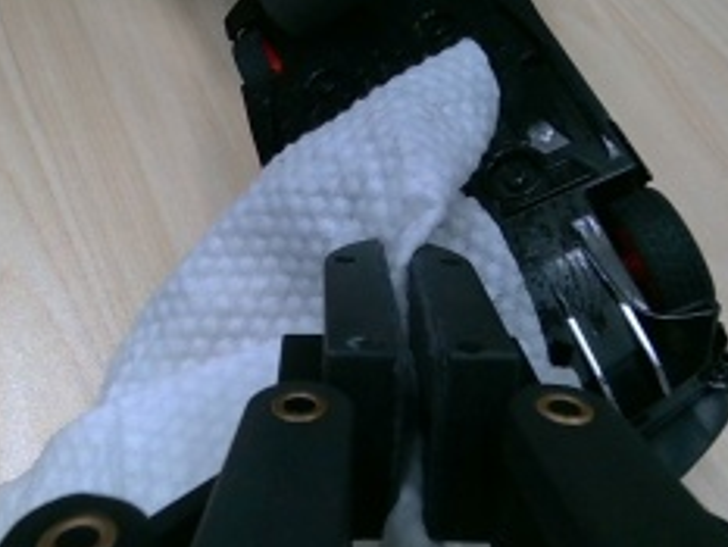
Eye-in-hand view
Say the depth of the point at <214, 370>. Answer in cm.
10 centimetres
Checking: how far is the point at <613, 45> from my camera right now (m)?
0.22 metres
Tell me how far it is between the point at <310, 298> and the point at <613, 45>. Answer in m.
0.16 metres
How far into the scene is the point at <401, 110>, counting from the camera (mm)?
109 millimetres
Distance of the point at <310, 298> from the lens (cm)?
10 centimetres
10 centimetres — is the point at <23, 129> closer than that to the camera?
No
